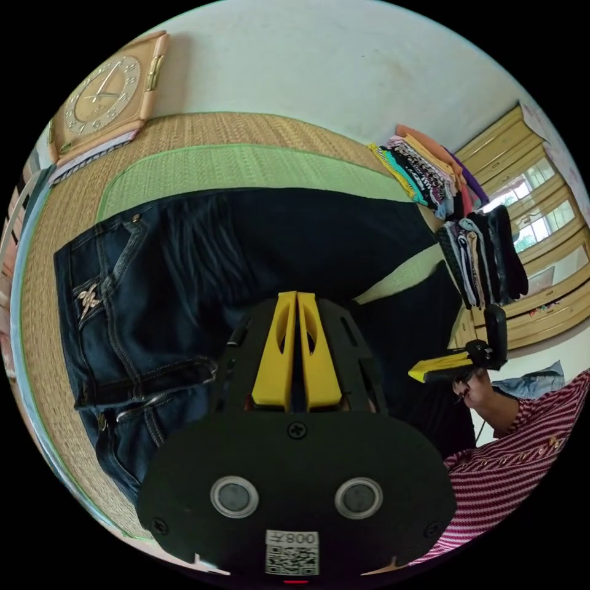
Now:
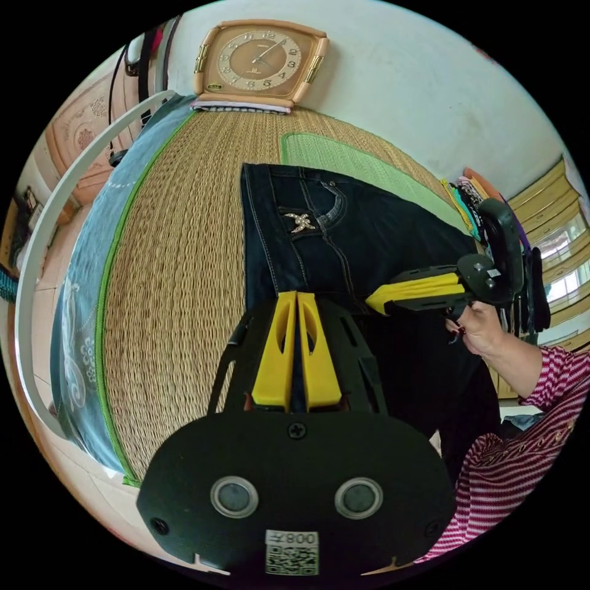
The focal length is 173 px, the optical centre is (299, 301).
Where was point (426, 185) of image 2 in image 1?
[342, 157]
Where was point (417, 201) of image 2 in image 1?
[313, 184]
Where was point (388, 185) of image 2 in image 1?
[257, 181]
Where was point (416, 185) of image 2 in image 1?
[320, 163]
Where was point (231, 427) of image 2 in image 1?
on the gripper
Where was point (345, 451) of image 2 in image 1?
on the gripper
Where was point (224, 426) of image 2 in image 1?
on the gripper
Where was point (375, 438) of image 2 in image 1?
on the gripper
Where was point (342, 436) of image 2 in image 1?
on the gripper
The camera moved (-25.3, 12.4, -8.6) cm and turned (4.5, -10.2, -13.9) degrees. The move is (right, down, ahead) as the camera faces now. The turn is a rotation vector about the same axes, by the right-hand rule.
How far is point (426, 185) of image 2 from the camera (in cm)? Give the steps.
Match in image 1: (342, 157)
Lens distortion: too large to triangulate
Depth by eye ~ 60.7 cm
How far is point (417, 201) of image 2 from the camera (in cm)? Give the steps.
Match in image 1: (313, 184)
Lens distortion: too large to triangulate
Depth by eye ~ 48.6 cm
